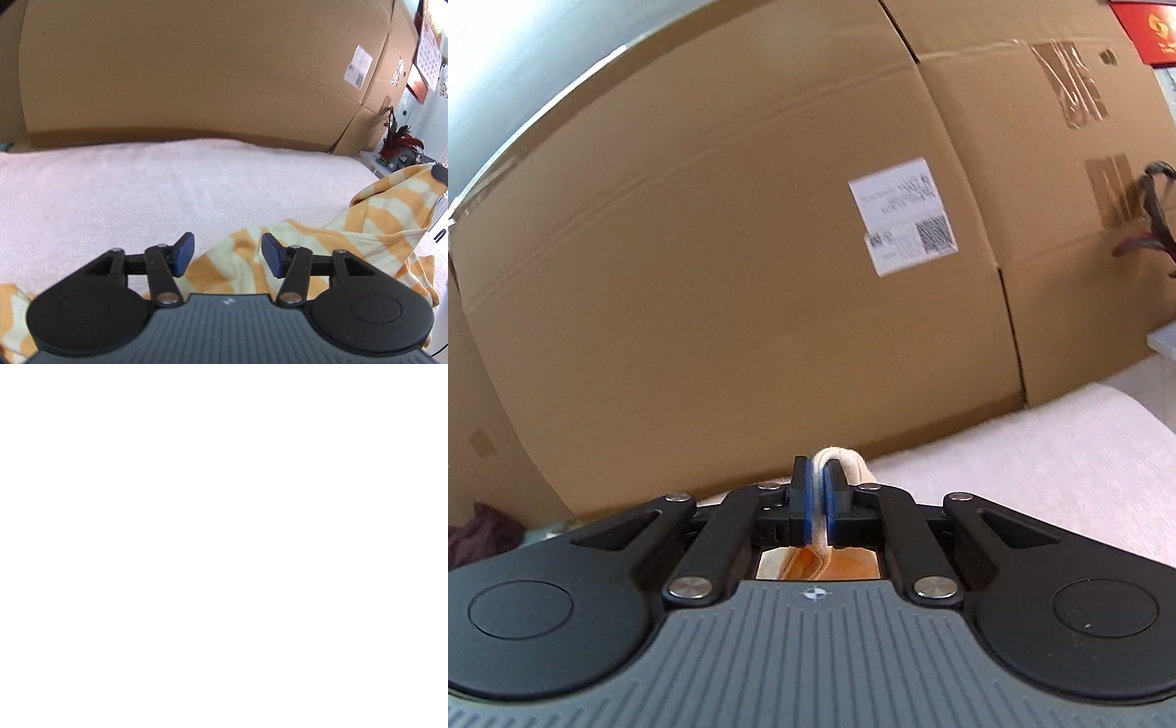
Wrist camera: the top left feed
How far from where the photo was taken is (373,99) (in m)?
0.419

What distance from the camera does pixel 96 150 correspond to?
0.799ft

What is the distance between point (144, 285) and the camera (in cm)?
13.6

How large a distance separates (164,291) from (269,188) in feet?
0.746

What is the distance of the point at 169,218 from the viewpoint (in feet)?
0.653

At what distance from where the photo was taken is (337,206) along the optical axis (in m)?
0.287

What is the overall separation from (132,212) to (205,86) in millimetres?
200

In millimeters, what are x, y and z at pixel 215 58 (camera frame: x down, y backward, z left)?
(-177, -249, 20)

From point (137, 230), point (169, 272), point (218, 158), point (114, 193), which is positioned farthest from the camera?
point (218, 158)

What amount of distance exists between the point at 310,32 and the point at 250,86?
5.65 inches

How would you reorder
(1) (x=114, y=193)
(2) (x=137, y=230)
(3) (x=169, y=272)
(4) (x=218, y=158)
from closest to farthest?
1. (3) (x=169, y=272)
2. (2) (x=137, y=230)
3. (1) (x=114, y=193)
4. (4) (x=218, y=158)

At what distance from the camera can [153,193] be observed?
219 millimetres

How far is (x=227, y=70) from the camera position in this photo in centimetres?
27.0

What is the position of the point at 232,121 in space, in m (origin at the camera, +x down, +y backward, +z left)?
(-0.109, -0.338, -0.004)

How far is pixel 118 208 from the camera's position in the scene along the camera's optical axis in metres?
0.190

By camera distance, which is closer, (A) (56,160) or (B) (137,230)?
(B) (137,230)

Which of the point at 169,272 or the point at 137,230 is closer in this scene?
the point at 169,272

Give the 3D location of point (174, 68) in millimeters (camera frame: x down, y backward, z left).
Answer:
(-157, -240, 74)

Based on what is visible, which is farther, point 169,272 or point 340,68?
point 340,68

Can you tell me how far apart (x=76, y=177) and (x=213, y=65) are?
23.1 cm

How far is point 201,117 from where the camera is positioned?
1.024 feet

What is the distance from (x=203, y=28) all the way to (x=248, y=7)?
7.0 cm

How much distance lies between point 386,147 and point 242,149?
0.515 m
